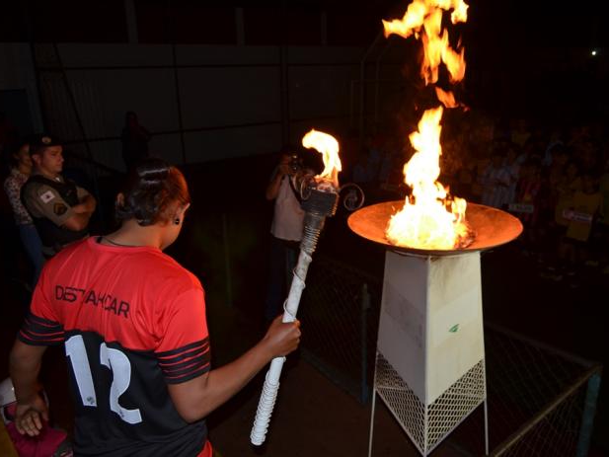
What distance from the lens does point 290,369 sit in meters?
5.18

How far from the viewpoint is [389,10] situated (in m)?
14.7

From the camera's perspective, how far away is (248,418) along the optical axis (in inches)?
177

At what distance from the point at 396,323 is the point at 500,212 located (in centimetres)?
105

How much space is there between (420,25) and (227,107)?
1377cm

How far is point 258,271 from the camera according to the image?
7960mm

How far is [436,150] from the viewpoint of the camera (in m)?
3.75

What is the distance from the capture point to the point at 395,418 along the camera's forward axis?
154 inches

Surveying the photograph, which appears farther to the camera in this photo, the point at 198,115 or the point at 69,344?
the point at 198,115

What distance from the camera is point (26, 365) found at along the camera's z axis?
2.32 m

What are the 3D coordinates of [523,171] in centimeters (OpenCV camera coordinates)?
(369, -96, 828)

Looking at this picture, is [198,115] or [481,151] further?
[198,115]

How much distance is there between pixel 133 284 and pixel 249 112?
1657 cm

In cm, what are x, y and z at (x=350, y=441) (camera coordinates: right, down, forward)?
(39, 179, 416)

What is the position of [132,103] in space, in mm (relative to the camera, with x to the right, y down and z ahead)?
(-5165, -3773, 15106)

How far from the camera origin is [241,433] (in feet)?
14.2

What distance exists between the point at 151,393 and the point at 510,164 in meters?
8.21

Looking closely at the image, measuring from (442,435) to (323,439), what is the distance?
4.09 feet

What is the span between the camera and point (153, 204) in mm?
2072

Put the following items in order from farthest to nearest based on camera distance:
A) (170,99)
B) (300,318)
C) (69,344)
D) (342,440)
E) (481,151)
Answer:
(170,99), (481,151), (300,318), (342,440), (69,344)

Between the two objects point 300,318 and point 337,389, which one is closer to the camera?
point 337,389

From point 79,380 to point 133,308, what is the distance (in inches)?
22.0

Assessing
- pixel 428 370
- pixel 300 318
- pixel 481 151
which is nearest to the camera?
pixel 428 370
